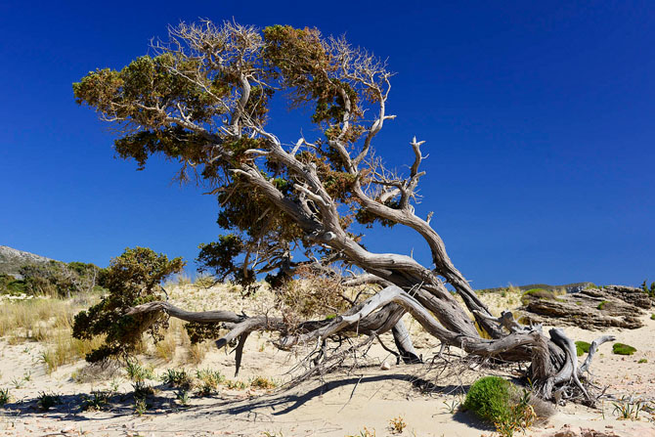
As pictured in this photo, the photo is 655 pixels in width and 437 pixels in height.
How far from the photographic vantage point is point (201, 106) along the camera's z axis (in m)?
13.3

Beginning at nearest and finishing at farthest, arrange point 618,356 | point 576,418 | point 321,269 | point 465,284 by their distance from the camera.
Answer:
point 576,418 < point 321,269 < point 465,284 < point 618,356

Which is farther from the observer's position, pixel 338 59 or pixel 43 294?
pixel 43 294

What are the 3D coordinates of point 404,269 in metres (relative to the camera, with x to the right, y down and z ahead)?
(1.85, 1.22, 11.45)

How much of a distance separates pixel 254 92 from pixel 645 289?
23174 mm

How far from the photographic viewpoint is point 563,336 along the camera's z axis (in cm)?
991

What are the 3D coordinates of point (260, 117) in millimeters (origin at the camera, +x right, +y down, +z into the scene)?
(-1993, -2997, 14172)

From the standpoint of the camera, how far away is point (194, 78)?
13.2 m

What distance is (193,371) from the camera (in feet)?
46.3

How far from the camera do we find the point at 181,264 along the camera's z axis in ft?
37.8

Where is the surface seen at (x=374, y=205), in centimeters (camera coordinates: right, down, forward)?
(119, -32, 1200)

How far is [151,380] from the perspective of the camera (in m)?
13.3

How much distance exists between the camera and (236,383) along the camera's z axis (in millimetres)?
13078

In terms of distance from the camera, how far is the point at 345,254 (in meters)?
11.7

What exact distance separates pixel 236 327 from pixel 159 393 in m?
4.41

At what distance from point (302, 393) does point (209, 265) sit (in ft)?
15.8

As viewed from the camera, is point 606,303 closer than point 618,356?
No

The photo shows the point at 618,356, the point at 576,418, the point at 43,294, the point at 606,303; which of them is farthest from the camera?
the point at 43,294

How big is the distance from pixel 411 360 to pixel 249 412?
15.4ft

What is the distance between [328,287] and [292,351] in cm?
139

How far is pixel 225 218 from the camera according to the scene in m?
13.7

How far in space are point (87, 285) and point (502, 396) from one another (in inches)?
983

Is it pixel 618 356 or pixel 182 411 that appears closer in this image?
pixel 182 411
